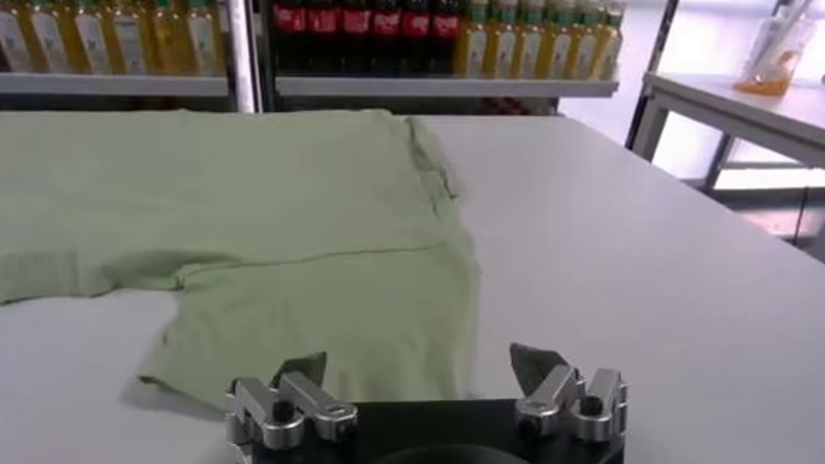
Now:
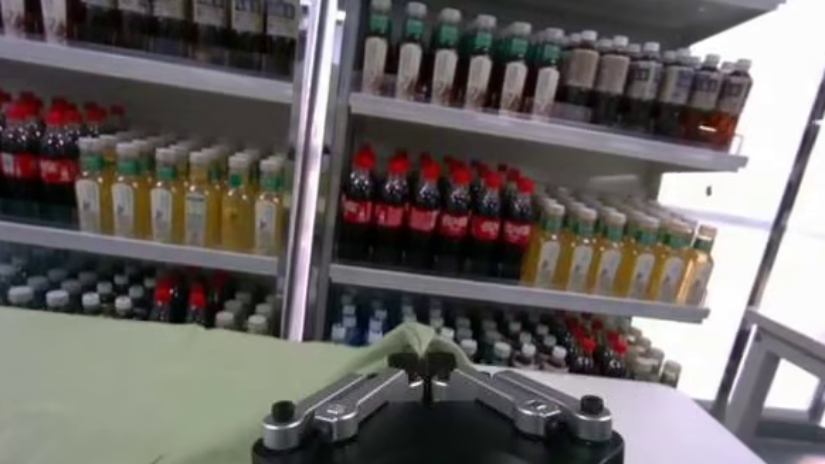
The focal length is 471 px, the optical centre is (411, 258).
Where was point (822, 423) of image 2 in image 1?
[716, 186]
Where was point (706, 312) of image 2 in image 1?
[616, 85]
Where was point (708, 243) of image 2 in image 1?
[617, 18]
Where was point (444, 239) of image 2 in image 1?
[378, 39]
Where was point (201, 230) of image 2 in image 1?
[141, 57]
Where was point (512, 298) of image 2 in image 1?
[447, 91]
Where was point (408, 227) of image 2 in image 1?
[344, 31]
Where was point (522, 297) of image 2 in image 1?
[455, 89]
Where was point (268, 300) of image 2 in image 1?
hidden
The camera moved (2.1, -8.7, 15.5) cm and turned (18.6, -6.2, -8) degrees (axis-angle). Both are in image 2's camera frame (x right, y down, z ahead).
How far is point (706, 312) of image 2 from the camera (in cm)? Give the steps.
Match in image 1: (616, 85)
Lens distortion: small
With the camera's turn undone = (616, 85) rotated by (-18.6, 6.2, 8) degrees = (679, 273)
Disparity in y = 273 − 312 = -39 px
Pixels from centre = 273 − 258 = 15 px
Depth = (focal length × move down − pixels from centre × move ahead) ÷ disparity = (471 × (-8.7) − 15 × 15.5) ÷ (-39) = (-4097.7 − 232.5) ÷ (-39) = -4330.2 ÷ (-39) = 111.0 cm
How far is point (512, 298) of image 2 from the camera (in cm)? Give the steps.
Match in image 1: (447, 91)
Lens distortion: small
With the camera's turn undone = (447, 91) rotated by (-18.6, 6.2, 8) degrees = (507, 259)
Disparity in y = 259 − 298 = -39 px
Pixels from centre = 259 − 258 = 1 px
Depth = (focal length × move down − pixels from centre × move ahead) ÷ disparity = (471 × (-8.7) − 1 × 15.5) ÷ (-39) = (-4097.7 − 15.5) ÷ (-39) = -4113.2 ÷ (-39) = 105.5 cm
